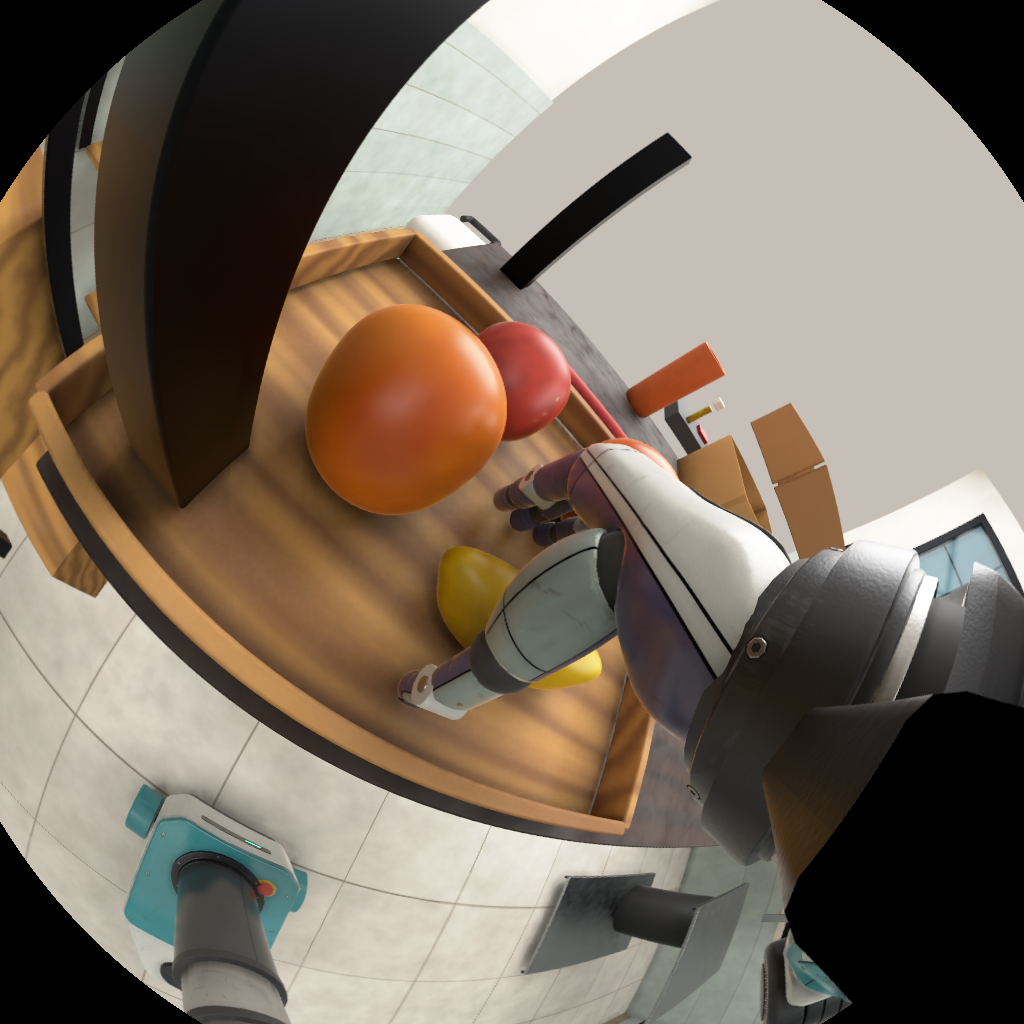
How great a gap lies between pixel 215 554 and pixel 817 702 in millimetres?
173

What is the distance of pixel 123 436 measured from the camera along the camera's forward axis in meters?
0.086

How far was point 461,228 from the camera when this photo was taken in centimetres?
96.1

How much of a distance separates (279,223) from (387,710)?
17.0 centimetres

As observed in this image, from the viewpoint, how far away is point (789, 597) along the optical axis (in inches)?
1.68

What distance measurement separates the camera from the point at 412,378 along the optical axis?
0.367 feet

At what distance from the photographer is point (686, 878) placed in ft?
4.297

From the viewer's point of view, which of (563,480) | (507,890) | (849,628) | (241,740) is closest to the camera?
(849,628)

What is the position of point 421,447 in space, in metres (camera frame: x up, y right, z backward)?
(0.022, -0.031, -0.118)

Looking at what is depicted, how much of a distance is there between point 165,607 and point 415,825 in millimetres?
1114

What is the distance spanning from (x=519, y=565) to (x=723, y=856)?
2.842 metres

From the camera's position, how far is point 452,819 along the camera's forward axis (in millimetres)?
811

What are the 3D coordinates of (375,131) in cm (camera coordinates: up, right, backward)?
(142.5, -51.1, -73.1)

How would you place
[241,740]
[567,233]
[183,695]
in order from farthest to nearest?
[241,740], [183,695], [567,233]

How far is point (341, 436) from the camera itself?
0.113 metres

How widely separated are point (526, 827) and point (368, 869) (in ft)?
3.164

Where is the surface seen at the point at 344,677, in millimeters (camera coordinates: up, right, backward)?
(-69, -69, -127)

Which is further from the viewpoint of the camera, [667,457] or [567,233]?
[667,457]

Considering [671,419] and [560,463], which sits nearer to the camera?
[560,463]

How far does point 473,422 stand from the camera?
125 millimetres

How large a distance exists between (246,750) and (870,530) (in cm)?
405.7

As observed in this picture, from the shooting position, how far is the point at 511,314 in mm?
391
